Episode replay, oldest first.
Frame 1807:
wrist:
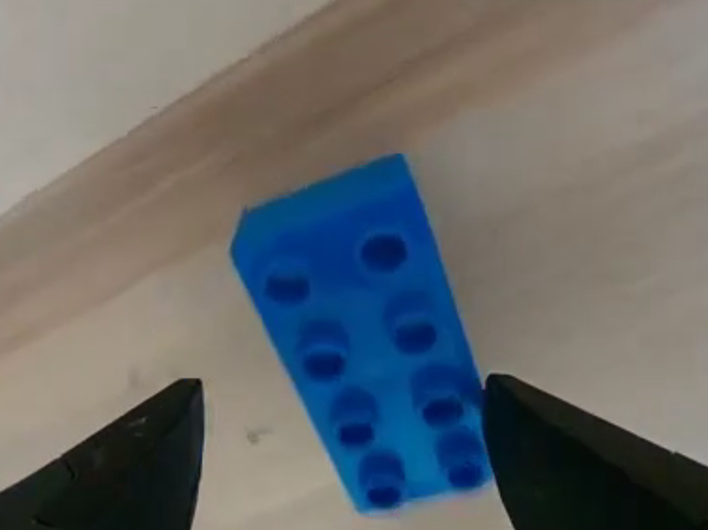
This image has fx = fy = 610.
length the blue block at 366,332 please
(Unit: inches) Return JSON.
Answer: {"result_in": 2.6}
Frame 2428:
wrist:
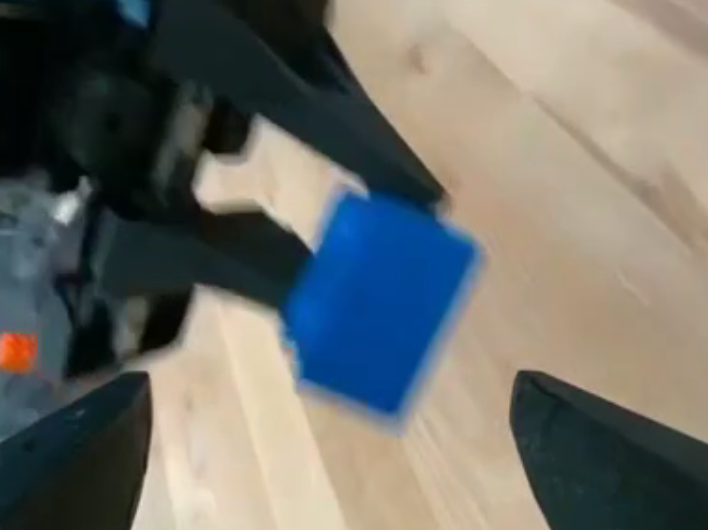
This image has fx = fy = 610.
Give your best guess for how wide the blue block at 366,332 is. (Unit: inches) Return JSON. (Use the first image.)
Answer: {"result_in": 1.3}
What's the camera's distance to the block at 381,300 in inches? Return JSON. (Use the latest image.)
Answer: {"result_in": 4.7}
